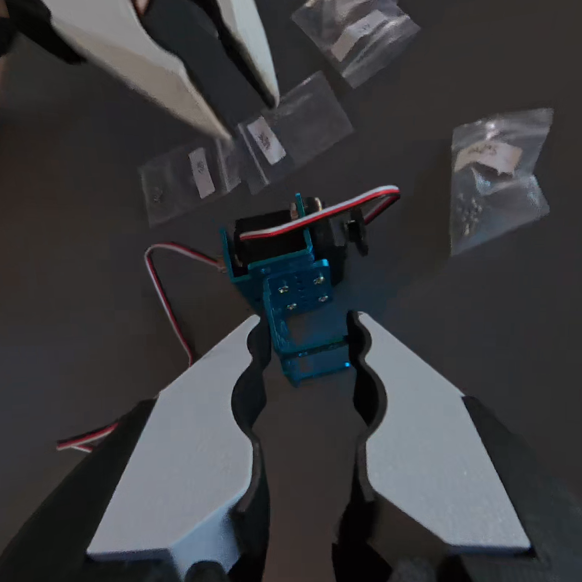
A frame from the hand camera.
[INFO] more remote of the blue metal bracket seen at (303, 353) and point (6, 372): Point (6, 372).
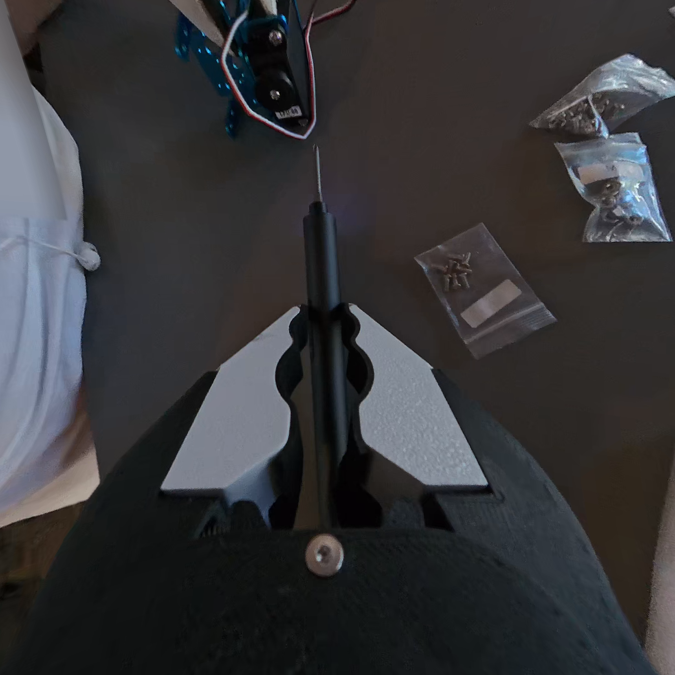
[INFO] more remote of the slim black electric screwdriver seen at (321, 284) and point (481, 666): The slim black electric screwdriver seen at (321, 284).
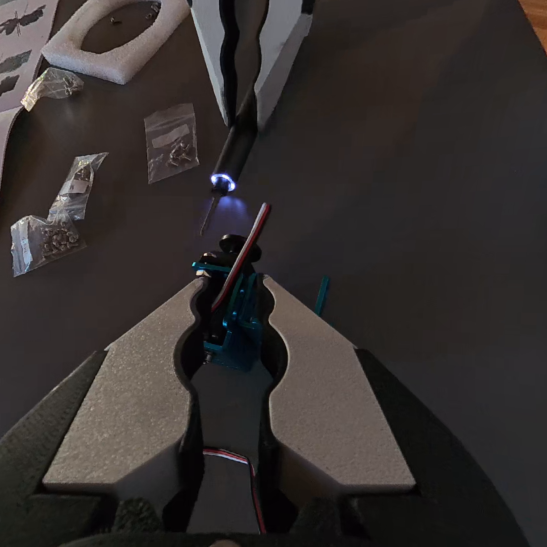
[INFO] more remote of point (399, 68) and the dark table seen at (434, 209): Point (399, 68).
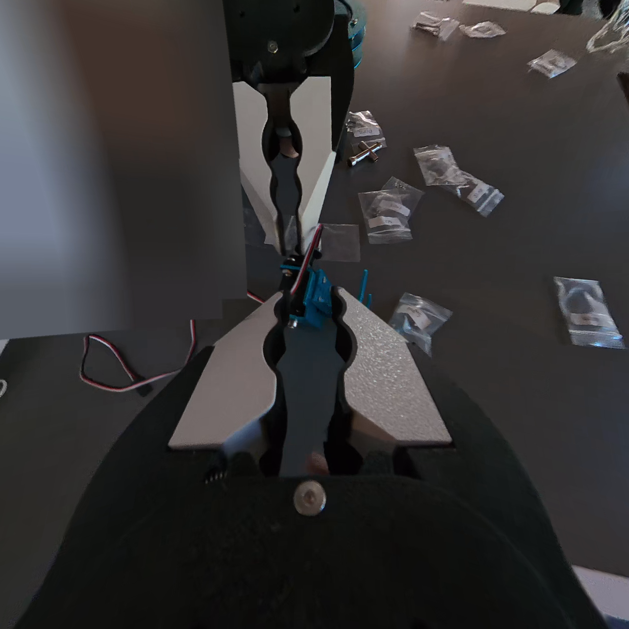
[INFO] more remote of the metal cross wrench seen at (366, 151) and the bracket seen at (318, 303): The metal cross wrench.
